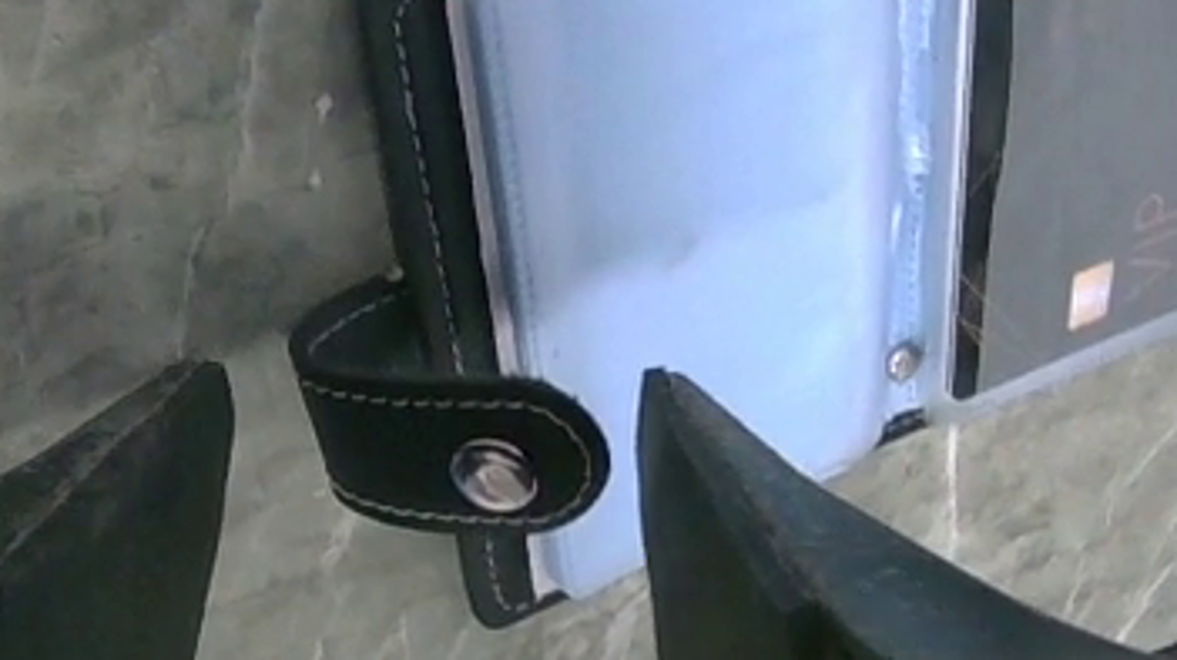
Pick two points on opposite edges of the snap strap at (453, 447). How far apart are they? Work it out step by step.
Actual size ≈ 4.0 cm
Edge pixels: (292, 329), (559, 525)
Apparent size = √((559 - 292)² + (525 - 329)²) = 331 px
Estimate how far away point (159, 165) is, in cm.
14.8
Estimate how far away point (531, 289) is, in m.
0.165
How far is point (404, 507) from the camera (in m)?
0.150
